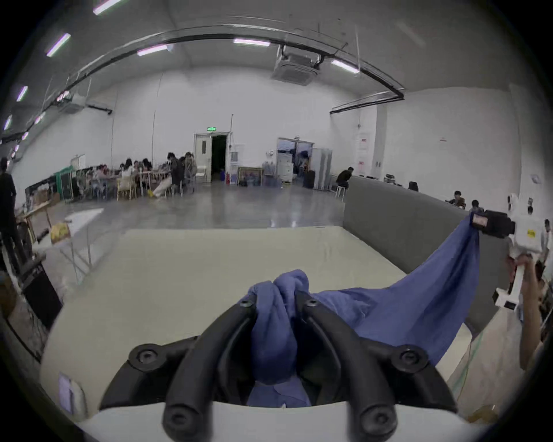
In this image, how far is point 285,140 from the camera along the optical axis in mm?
6745

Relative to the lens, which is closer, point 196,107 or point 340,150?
point 196,107

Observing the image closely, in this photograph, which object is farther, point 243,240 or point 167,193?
point 167,193

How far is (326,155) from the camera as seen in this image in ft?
20.418

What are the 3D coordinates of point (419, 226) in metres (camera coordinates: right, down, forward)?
(0.849, 0.030, 0.736)

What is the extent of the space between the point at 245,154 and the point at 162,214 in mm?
4501

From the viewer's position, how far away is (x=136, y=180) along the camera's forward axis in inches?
151.07

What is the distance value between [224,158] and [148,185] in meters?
3.371

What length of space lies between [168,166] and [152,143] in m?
3.057

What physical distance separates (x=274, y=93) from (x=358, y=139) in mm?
4691

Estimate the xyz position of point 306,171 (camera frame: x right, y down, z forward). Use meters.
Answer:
(1.324, -2.202, 6.982)

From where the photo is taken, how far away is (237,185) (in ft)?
20.444

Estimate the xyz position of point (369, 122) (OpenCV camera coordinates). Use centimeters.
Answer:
(447.7, -476.7, 611.6)

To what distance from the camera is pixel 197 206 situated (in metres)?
3.582

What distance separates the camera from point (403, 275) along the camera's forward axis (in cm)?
80.8

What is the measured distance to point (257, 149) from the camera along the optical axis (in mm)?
6401

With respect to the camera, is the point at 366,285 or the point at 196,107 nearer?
the point at 366,285

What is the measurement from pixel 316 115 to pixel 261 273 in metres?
7.771

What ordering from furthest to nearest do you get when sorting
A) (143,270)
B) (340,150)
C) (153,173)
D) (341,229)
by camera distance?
1. (340,150)
2. (153,173)
3. (341,229)
4. (143,270)

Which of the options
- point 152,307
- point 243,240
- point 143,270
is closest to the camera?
point 152,307

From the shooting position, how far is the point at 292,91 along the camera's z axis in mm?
5698

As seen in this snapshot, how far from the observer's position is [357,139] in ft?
23.394

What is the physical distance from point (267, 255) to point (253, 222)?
2.121 metres
